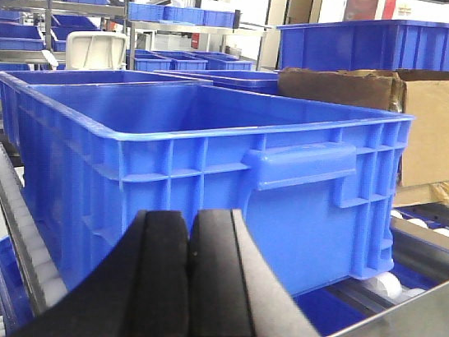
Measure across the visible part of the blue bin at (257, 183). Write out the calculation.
True size ≈ 44.7 cm
Opposite edges: (25, 178), (394, 187)
Apparent size = √((394 − 25)² + (187 − 178)²) = 369 px
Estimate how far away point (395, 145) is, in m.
0.382
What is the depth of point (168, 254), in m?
0.093
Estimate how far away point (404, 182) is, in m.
0.595
